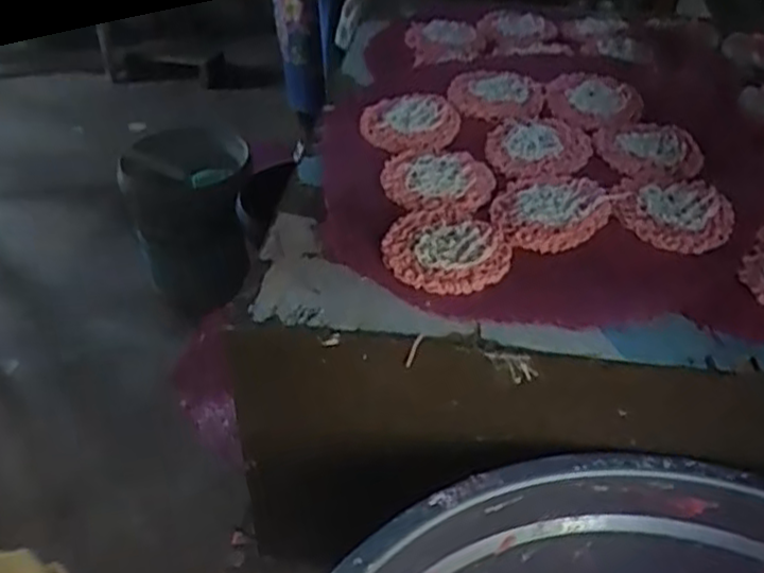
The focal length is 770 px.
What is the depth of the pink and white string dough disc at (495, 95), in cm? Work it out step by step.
Endpoints: (447, 94), (543, 98)
Physical size: about 8.0 cm
Size in pixels = sqrt((543 - 447)^2 + (98 - 94)^2) = 96 px
Distance = focal length * physical size / size in pixels = 770 * 8.0 / 96 = 64.2 cm
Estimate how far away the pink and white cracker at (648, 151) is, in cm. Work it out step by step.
Endpoints: (595, 151), (701, 151)
Physical size: about 7.8 cm
Size in pixels = 701 - 595 = 106 px
Distance = focal length * physical size / size in pixels = 770 * 7.8 / 106 = 56.7 cm
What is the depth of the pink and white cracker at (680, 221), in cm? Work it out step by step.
Endpoints: (612, 212), (734, 214)
Physical size: about 8.0 cm
Size in pixels = sqrt((734 - 612)^2 + (214 - 212)^2) = 122 px
Distance = focal length * physical size / size in pixels = 770 * 8.0 / 122 = 50.5 cm
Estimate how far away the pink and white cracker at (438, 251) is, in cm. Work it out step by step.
Endpoints: (382, 239), (511, 265)
Physical size: about 8.3 cm
Size in pixels = sqrt((511 - 382)^2 + (265 - 239)^2) = 132 px
Distance = focal length * physical size / size in pixels = 770 * 8.3 / 132 = 48.4 cm
